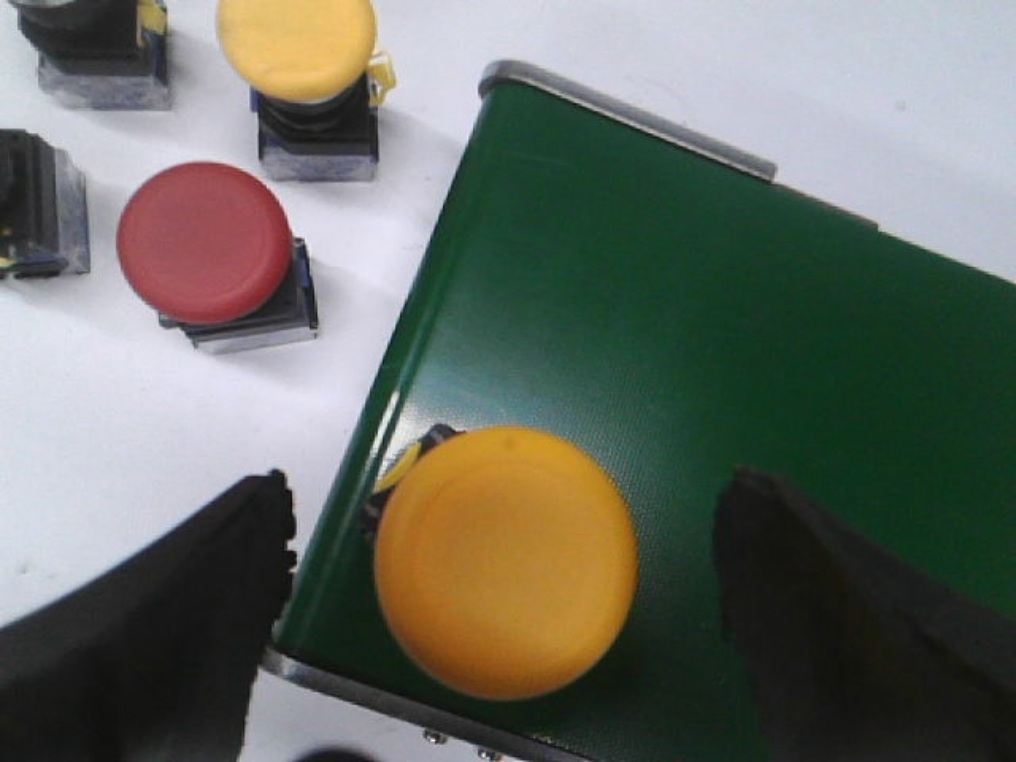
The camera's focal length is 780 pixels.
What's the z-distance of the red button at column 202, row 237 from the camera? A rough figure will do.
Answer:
0.18m.
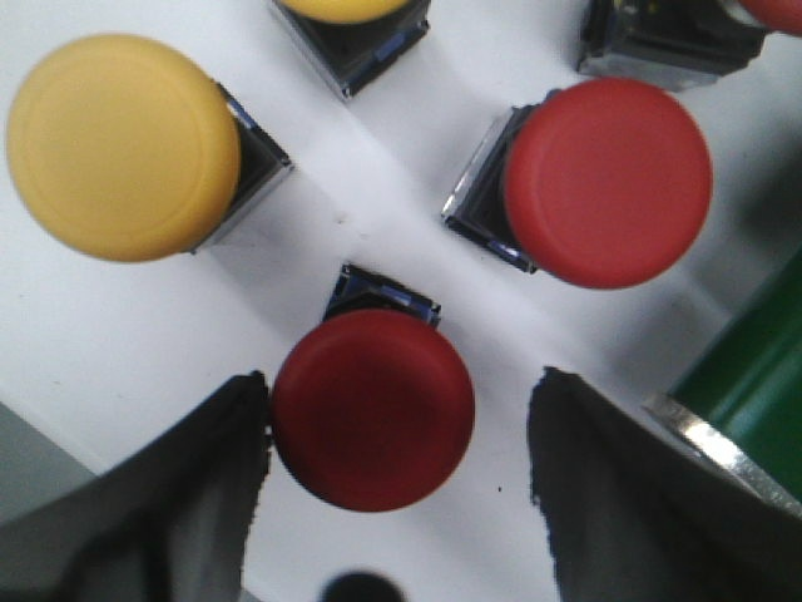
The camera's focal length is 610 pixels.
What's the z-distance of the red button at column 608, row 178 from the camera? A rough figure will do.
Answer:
0.11m.
